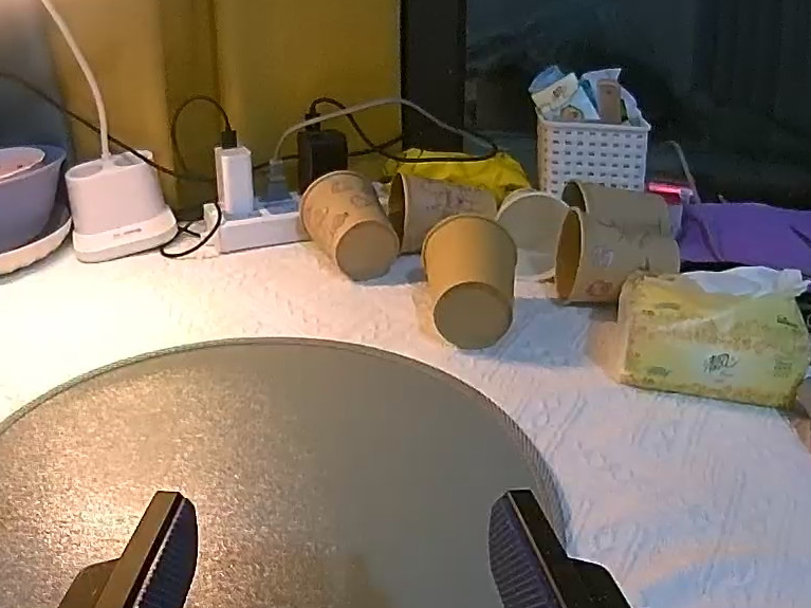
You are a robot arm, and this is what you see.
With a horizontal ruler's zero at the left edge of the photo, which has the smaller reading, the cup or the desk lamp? The desk lamp.
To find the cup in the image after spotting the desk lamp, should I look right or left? Right.
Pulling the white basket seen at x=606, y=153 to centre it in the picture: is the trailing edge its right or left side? Right.
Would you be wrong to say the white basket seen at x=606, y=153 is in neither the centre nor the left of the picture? No.
